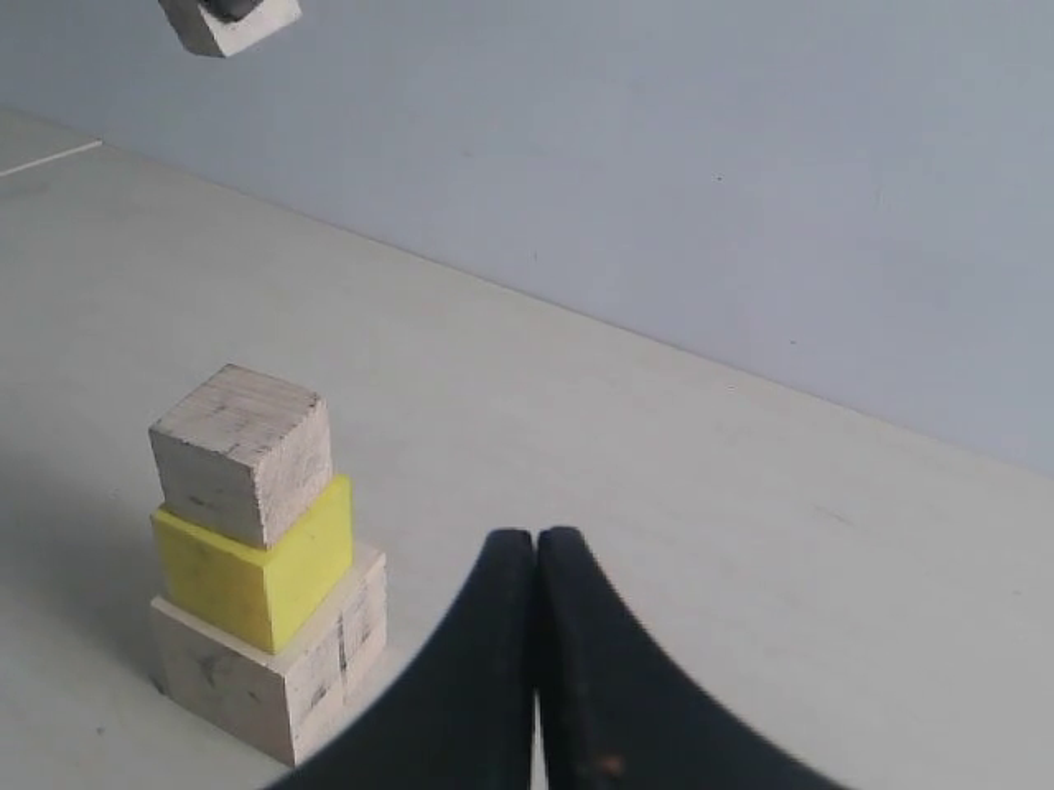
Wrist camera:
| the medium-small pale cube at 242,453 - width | 7.4 cm. |
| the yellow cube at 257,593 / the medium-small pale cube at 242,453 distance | 6.9 cm. |
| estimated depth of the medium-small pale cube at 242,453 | 31.2 cm. |
